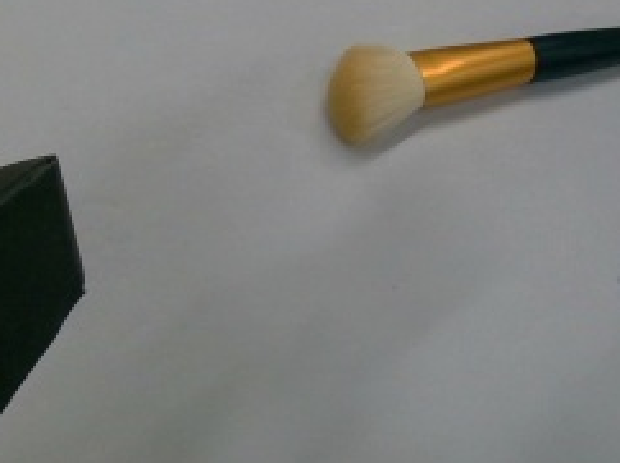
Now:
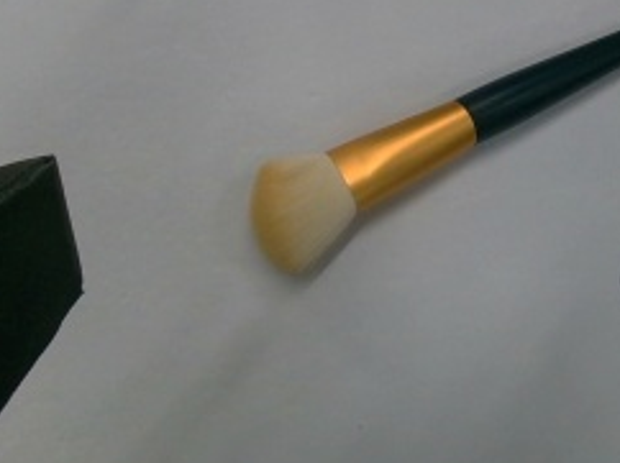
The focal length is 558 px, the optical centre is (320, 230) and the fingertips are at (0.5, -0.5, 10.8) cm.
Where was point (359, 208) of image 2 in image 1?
[427, 99]
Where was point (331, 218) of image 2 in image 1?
[403, 96]
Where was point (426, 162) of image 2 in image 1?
[489, 79]
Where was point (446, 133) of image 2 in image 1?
[510, 60]
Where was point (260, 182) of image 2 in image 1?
[345, 56]
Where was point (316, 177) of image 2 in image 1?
[397, 60]
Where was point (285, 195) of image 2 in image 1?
[369, 63]
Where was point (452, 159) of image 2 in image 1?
[511, 86]
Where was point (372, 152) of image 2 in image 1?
[445, 59]
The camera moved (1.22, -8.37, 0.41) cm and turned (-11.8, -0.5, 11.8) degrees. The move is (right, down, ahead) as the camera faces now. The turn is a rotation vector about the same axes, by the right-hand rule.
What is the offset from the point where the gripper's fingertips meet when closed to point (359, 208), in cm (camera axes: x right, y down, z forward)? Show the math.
Match in image 1: (427, 99)
Lens distortion: small
With the camera's turn undone = (427, 99) rotated by (11.8, 0.5, -11.8) degrees = (397, -52)
Shift in y = -52 − 208 = -260 px
Pixels from centre = -52 − 230 = -282 px
Depth = (focal length × move down − pixels from centre × move ahead) / shift = (558 × (-8.37) − (-282) × 0.41) / (-260) = (-4670.46 − (-115.62)) / (-260) = -4554.84 / (-260) = 17.5 cm
Right of the camera = (x − centre x) × depth / focal length = (359 − 320) × 17.5 / 558 = 1.2 cm
Down from the camera = (y − centre y) × depth / focal length = (208 − 230) × 17.5 / 558 = -0.7 cm
Offset = (right, down, depth) − fingertips = (1.2, -0.7, 17.5) − (0.5, -0.5, 10.8) = (0.7, -0.2, 6.7) cm
Would closing now pinch that exact spot? no
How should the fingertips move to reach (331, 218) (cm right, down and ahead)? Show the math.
Match in image 1: (403, 96)
Lens distortion: small
With the camera's turn undone = (403, 96) rotated by (11.8, 0.5, -11.8) degrees = (371, -50)
Shift in y = -50 − 218 = -268 px
Pixels from centre = -50 − 230 = -280 px
Depth = (focal length × move down − pixels from centre × move ahead) / shift = (558 × (-8.37) − (-280) × 0.41) / (-268) = (-4670.46 − (-114.8)) / (-268) = -4555.66 / (-268) = 17.0 cm
Right of the camera = (x − centre x) × depth / focal length = (331 − 320) × 17.0 / 558 = 0.3 cm
Down from the camera = (y − centre y) × depth / focal length = (218 − 230) × 17.0 / 558 = -0.4 cm
Offset = (right, down, depth) − fingertips = (0.3, -0.4, 17.0) − (0.5, -0.5, 10.8) = (-0.2, 0.1, 6.2) cm
Would closing now pinch that exact spot? no
